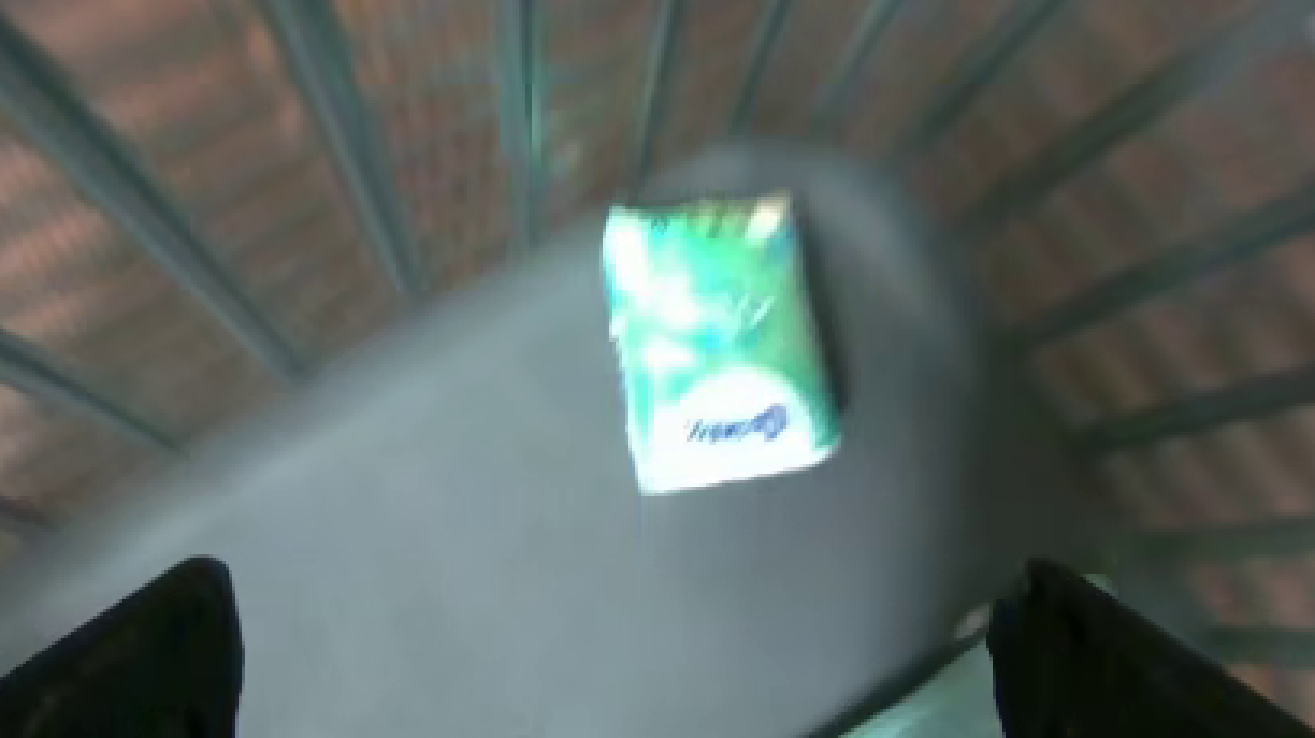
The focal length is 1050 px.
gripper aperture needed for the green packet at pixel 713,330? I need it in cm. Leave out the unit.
5.6
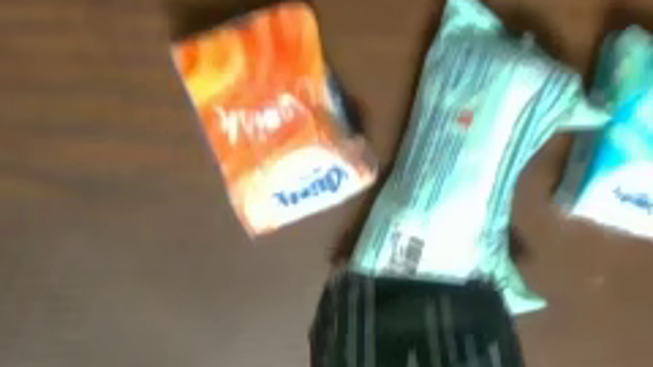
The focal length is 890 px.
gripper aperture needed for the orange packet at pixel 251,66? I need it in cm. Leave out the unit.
4.5
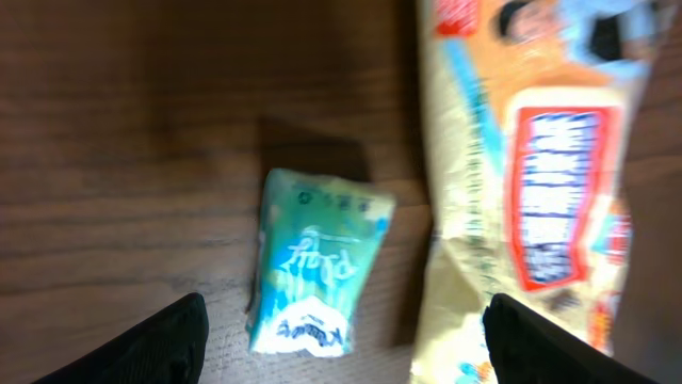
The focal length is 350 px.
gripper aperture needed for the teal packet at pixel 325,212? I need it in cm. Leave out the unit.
4.3
